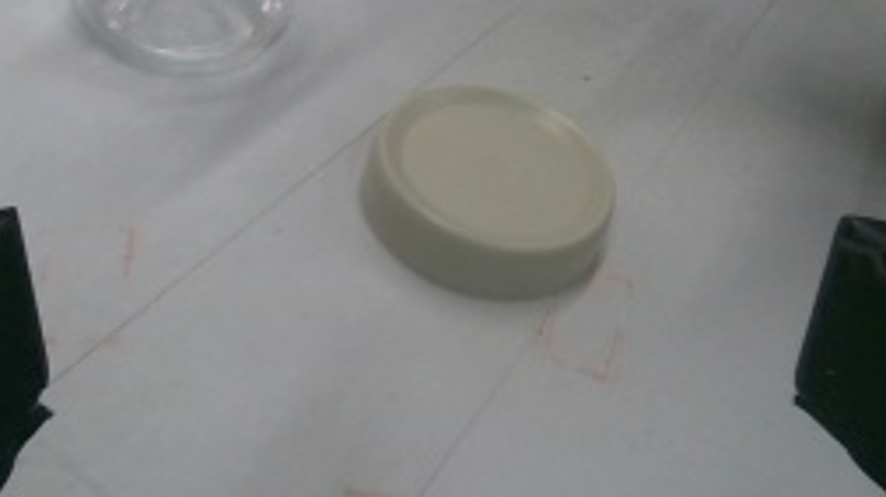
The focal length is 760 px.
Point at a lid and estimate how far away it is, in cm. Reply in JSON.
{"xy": [488, 190], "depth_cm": 24.8}
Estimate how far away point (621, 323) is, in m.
0.244
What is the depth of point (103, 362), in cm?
20.3
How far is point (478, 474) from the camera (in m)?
0.202
